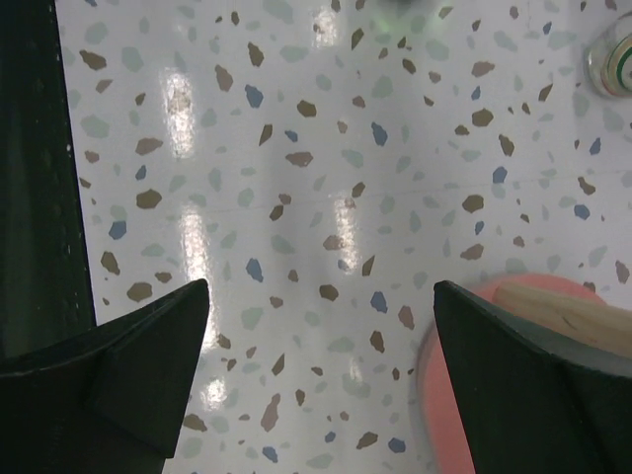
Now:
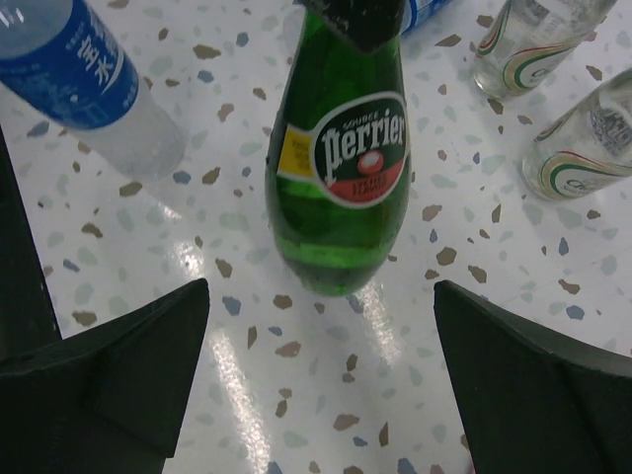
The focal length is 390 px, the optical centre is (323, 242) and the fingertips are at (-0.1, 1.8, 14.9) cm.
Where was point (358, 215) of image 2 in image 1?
out of view
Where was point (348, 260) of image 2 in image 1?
out of view
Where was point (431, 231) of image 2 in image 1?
[475, 88]
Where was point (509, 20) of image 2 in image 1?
out of view
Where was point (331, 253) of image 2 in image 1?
out of view
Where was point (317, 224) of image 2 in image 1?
out of view
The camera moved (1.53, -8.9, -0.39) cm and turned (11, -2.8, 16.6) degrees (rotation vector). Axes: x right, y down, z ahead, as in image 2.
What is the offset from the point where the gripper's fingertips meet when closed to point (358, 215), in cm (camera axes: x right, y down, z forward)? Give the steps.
In image 1: out of view, so can't triangulate
Depth by eye ≈ 15.1 cm
Right of the camera = (x - centre x) × depth / focal length = (358 - 323) × 15.1 / 390 = 1.4 cm
Down from the camera = (y - centre y) × depth / focal length = (215 - 242) × 15.1 / 390 = -1.0 cm
From the fingertips = (right, down, depth) - fingertips = (1.4, -1.0, 15.1) - (-0.1, 1.8, 14.9) = (1.5, -2.8, 0.2) cm
If I closed now, would that point be between the fingertips? no
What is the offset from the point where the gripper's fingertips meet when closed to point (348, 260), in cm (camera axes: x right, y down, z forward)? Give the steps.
In image 1: out of view, so can't triangulate
Depth by eye ≈ 17.0 cm
Right of the camera = (x - centre x) × depth / focal length = (348 - 323) × 17.0 / 390 = 1.1 cm
Down from the camera = (y - centre y) × depth / focal length = (260 - 242) × 17.0 / 390 = 0.8 cm
From the fingertips = (right, down, depth) - fingertips = (1.1, 0.8, 17.0) - (-0.1, 1.8, 14.9) = (1.2, -1.0, 2.1) cm
If I closed now, would that point be between the fingertips? no
